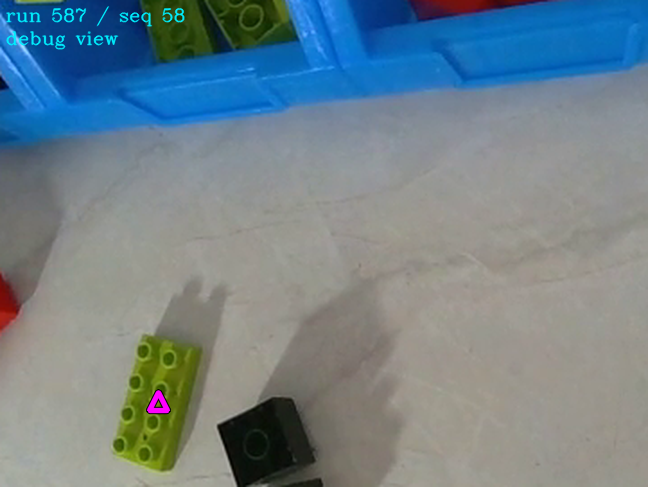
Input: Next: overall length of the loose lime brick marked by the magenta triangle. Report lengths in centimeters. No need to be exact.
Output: About 6 centimeters
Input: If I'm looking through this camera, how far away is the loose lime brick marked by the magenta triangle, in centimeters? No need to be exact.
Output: About 35 centimeters
